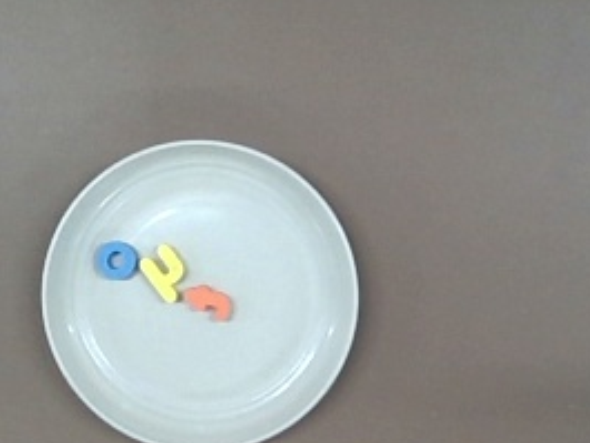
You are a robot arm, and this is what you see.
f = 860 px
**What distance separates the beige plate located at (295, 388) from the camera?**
Somewhere near 0.556 meters.

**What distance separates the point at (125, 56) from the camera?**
Somewhere near 0.558 meters.

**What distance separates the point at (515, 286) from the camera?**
Somewhere near 0.569 meters.

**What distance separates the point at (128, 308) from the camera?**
Somewhere near 0.557 meters.

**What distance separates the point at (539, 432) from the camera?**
Somewhere near 0.573 meters.

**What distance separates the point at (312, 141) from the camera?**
Somewhere near 0.562 meters.

